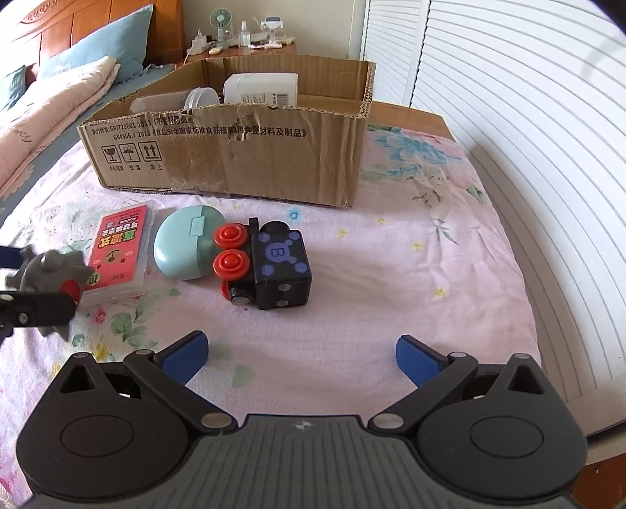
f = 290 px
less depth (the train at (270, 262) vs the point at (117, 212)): The train at (270, 262).
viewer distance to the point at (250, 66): 0.339 m.
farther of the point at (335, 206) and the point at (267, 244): The point at (335, 206).
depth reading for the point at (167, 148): 0.195 m.
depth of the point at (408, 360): 0.125 m.
